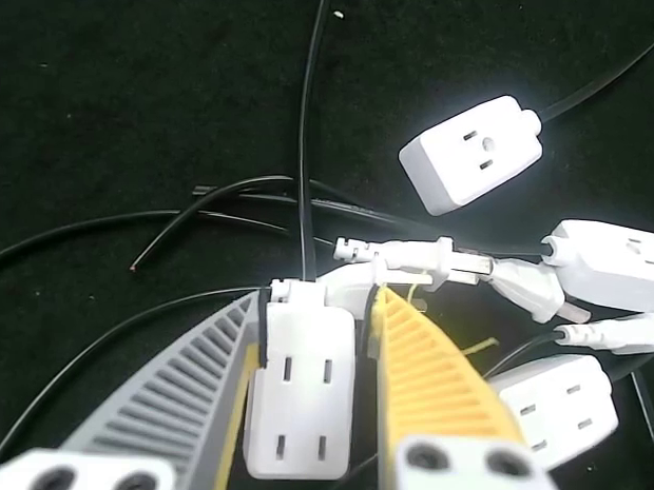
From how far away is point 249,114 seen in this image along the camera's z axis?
6.81 inches

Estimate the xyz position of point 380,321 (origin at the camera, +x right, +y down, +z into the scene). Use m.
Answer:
(0.014, 0.020, 0.129)

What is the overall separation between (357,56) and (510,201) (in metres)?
0.085

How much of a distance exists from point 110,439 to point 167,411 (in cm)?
1.0

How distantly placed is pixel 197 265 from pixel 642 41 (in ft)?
0.793

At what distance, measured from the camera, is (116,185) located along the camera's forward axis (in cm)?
15.4

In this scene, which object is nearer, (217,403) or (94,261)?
(217,403)

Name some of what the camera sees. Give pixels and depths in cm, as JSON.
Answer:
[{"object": "white socket", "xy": [299, 391], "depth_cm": 13.5}]

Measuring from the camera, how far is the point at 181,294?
0.153 m

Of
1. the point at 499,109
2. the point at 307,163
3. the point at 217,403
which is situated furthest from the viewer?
the point at 499,109

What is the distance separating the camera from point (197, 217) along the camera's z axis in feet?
0.520

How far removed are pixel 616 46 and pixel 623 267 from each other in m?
0.125

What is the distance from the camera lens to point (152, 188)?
0.517 ft

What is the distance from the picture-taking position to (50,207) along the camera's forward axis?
5.81 inches

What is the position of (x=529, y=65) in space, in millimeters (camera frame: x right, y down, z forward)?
(89, -80, 216)

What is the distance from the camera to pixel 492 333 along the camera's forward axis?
182mm

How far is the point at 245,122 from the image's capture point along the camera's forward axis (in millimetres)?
172

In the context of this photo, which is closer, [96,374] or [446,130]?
[96,374]
